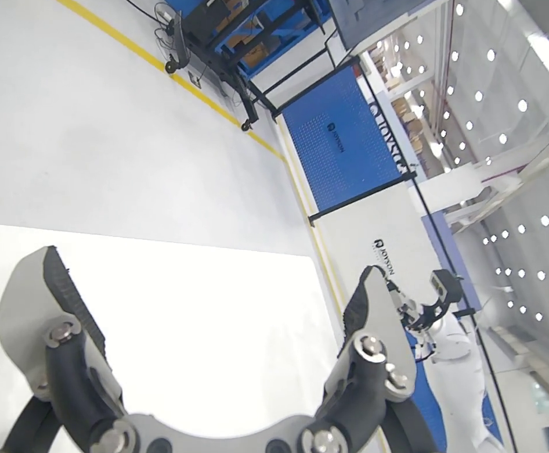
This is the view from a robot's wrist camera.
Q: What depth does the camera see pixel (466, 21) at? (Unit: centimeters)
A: ~408.4 cm
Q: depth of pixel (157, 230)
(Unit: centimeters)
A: ~119.3 cm
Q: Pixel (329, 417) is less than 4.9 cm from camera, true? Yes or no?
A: no
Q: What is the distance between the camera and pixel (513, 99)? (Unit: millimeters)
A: ~4096 mm
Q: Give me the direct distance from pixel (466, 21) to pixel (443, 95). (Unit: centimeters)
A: ~103.9 cm
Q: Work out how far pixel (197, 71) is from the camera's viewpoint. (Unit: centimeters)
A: ~230.1 cm
